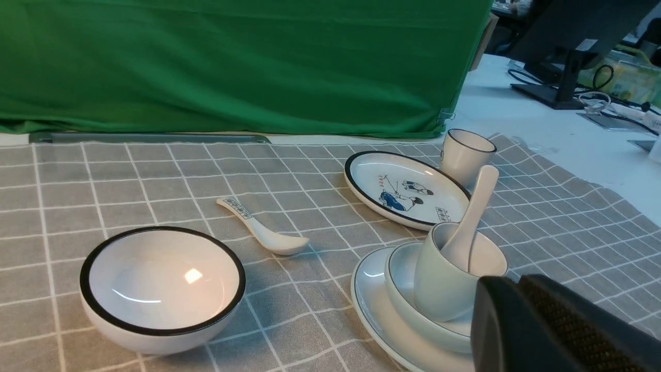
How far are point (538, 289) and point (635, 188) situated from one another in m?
1.068

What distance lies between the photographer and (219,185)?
56.2cm

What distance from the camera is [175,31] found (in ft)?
1.905

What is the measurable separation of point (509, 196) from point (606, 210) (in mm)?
211

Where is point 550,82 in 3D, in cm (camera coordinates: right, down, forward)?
(77.5, -38.8, 166.9)

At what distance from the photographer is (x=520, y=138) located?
108.5 cm

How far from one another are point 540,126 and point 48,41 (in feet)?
3.608

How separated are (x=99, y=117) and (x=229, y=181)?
18.5 cm

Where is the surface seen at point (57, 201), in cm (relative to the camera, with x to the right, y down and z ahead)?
(-27.0, 1.0, 46.0)

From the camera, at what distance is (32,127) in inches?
21.57

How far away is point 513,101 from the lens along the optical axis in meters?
1.362

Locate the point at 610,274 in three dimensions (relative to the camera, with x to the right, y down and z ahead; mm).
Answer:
(384, 115, 648)

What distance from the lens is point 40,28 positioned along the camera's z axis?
1.676ft

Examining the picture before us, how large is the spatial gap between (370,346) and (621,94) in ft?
6.214

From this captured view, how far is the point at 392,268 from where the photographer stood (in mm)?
439

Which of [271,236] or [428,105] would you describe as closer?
[271,236]

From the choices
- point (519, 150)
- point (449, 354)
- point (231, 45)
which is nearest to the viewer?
point (449, 354)

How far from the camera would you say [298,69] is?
69.2 cm

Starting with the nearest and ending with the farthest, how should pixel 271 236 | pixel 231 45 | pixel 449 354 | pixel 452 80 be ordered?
1. pixel 449 354
2. pixel 271 236
3. pixel 231 45
4. pixel 452 80

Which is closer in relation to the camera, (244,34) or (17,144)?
(17,144)

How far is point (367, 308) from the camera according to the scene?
1.399 ft

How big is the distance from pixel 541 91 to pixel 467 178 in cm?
98.5
